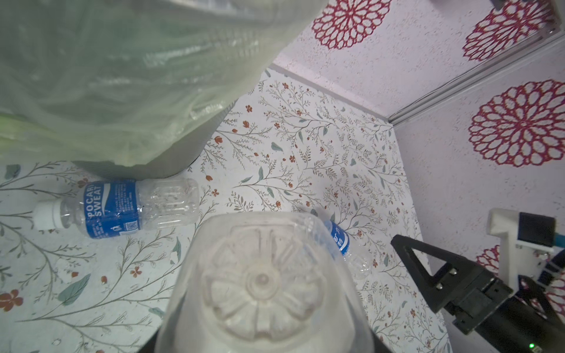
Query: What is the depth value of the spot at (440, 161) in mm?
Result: Maybe 631 mm.
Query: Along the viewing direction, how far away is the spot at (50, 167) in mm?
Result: I'd say 244 mm.
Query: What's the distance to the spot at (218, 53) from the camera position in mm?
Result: Roughly 85 mm from the viewpoint.
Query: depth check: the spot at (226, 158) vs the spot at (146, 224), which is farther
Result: The spot at (226, 158) is further.
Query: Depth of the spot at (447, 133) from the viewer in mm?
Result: About 624 mm from the camera.
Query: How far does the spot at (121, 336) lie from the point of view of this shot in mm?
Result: Maybe 231 mm.
